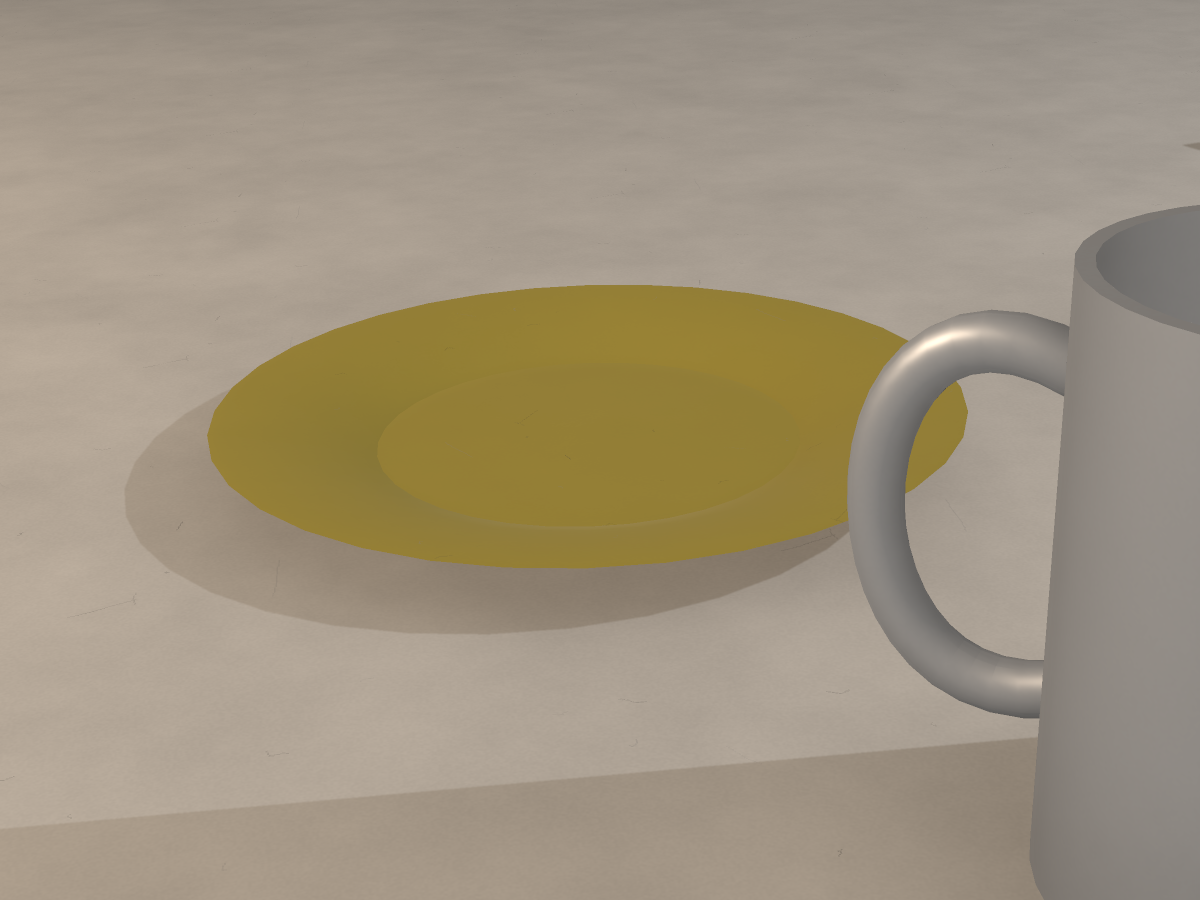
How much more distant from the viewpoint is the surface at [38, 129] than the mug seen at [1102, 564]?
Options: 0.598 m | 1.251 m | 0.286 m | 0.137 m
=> 0.598 m
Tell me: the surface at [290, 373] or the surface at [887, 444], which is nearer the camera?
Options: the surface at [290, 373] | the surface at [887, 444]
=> the surface at [887, 444]
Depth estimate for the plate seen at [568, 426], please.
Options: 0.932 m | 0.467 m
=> 0.467 m
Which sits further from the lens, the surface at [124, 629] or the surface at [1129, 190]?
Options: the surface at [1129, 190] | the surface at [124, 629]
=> the surface at [1129, 190]
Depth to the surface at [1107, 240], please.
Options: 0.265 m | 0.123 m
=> 0.265 m
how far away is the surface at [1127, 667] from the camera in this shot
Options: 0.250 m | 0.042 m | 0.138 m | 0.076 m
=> 0.250 m
